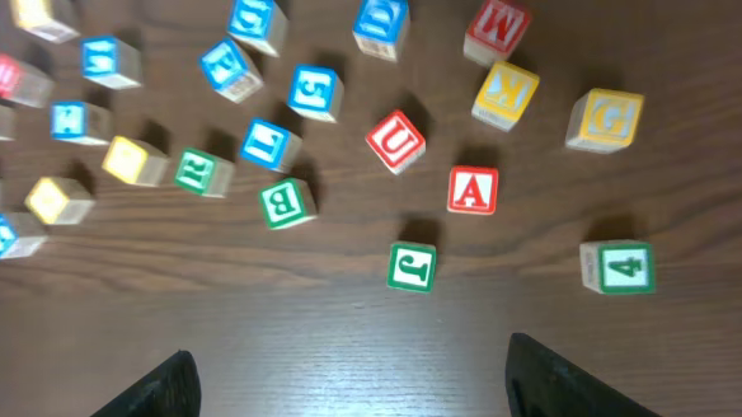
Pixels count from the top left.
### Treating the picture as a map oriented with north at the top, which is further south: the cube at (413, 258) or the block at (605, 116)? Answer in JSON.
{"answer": "the cube"}

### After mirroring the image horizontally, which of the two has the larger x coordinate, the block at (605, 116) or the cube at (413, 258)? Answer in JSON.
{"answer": "the cube"}

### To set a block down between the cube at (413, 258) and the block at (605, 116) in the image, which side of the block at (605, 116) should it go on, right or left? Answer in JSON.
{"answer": "left"}

